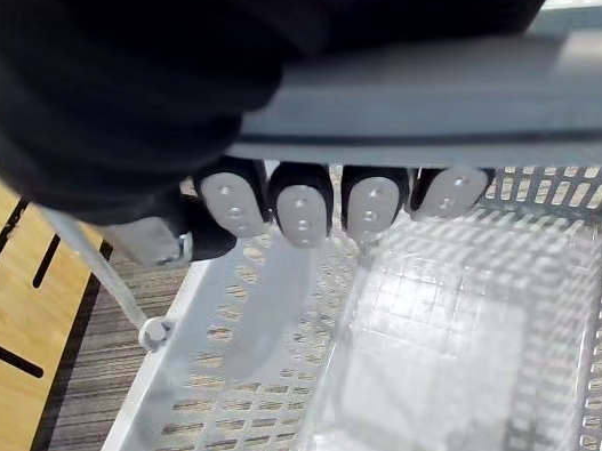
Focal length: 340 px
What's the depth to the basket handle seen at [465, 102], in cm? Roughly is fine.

5 cm

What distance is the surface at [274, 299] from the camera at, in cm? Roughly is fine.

25 cm

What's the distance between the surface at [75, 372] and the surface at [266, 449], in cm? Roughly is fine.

59 cm

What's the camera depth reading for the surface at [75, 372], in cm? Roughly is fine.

67 cm

